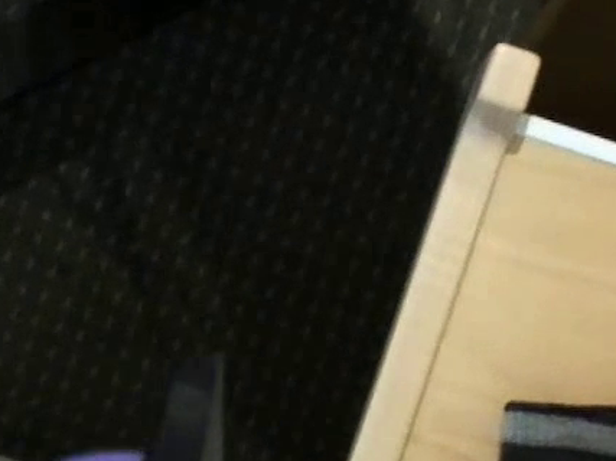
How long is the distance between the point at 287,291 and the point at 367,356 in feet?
0.37

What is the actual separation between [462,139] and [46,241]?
81.8cm

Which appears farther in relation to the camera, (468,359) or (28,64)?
(28,64)

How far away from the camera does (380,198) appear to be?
3.749ft

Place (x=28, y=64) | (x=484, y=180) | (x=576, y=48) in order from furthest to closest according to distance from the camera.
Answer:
(x=28, y=64), (x=576, y=48), (x=484, y=180)

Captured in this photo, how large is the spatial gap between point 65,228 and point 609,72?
66.1cm

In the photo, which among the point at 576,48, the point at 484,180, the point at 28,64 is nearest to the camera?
the point at 484,180

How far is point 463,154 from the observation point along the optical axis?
16.99 inches

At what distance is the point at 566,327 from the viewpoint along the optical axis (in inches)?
17.03

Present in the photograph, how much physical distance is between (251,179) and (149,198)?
0.374ft

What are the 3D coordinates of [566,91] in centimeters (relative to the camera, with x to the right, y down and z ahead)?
(19.5, -10.5, 79.9)

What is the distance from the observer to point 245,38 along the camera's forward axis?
114.5 cm

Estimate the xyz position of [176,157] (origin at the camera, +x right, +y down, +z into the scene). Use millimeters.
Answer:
(-142, -78, 1156)

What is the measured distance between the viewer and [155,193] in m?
1.16

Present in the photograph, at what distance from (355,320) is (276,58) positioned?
29.6cm

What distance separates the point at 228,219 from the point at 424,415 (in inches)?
29.20

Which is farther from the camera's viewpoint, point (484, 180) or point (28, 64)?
point (28, 64)

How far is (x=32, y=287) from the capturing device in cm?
117.2

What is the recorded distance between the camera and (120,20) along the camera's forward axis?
1100 mm

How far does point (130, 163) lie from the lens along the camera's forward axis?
45.66 inches

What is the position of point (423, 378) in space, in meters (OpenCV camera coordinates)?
(0.047, 0.061, 0.432)

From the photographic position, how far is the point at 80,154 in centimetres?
116.1
